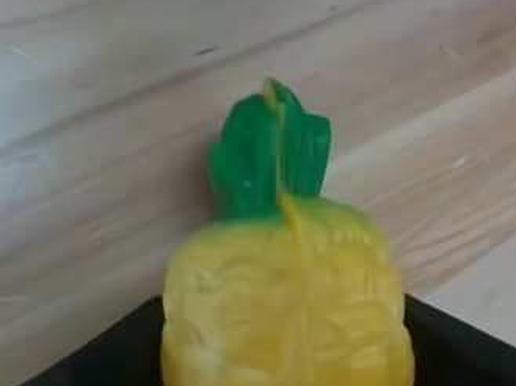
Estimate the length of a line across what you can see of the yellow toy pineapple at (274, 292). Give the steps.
True size ~ 4.0 cm
Edge pixels: (163, 292), (402, 292)
Size in the image = 402 - 163 = 239 px
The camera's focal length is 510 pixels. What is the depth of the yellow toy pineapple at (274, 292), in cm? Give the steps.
Depth = focal length * true size / size in the image = 510 * 4.0 / 239 = 8.5 cm
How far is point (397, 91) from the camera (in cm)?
13.9
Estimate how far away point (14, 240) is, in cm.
10.3
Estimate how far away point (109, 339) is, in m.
0.08
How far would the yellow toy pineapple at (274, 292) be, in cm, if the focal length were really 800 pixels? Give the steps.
Depth = focal length * true size / size in the image = 800 * 4.0 / 239 = 13.4 cm
